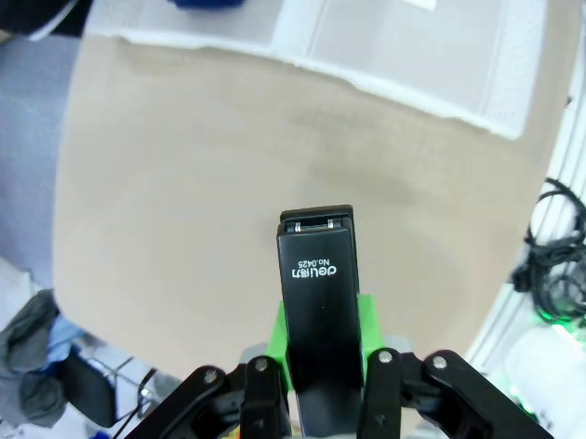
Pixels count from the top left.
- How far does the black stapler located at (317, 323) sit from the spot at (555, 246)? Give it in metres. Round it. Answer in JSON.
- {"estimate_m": 0.52}
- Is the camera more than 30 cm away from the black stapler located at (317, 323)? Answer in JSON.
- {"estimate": false}
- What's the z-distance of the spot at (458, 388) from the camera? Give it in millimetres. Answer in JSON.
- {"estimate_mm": 83}
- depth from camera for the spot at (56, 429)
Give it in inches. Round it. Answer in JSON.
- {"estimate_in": 81}
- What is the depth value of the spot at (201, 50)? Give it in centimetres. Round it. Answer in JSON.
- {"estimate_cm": 33}
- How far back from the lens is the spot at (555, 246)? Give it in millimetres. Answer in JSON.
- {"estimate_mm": 431}
